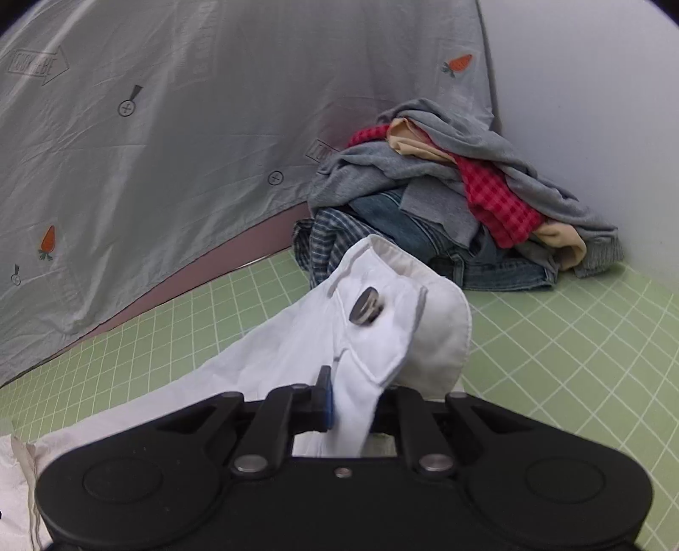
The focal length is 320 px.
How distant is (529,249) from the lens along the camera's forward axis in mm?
362

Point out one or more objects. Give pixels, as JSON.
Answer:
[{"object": "metal button", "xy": [366, 312]}]

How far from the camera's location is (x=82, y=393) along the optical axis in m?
0.353

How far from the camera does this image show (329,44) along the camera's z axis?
0.415 m

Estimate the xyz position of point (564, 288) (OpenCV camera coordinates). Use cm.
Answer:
(29.4, -1.0, 35.4)

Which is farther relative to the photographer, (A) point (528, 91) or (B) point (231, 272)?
(B) point (231, 272)

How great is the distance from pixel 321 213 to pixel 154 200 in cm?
30.7

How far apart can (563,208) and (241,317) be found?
0.462 meters

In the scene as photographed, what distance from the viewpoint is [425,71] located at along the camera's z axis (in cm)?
49.0

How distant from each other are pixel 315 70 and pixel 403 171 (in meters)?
0.292

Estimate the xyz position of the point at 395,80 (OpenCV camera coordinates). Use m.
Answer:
(0.094, -0.413, 0.500)

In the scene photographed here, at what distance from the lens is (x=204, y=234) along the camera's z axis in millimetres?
518

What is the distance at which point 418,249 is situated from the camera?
1.135ft

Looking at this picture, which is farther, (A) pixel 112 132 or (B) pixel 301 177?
(B) pixel 301 177

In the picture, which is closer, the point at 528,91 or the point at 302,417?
the point at 302,417

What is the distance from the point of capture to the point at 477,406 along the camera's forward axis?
0.263 feet

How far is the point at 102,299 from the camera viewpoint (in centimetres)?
46.5

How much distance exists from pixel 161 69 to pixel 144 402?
0.466 metres
